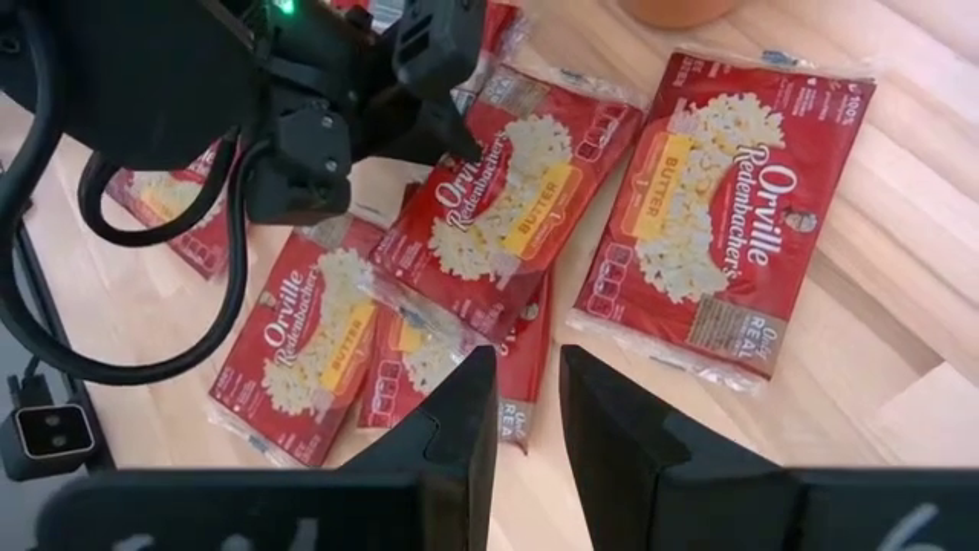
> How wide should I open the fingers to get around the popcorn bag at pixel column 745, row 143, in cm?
Roughly 10.1 cm.
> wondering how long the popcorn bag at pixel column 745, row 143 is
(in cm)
Roughly 16.9 cm.
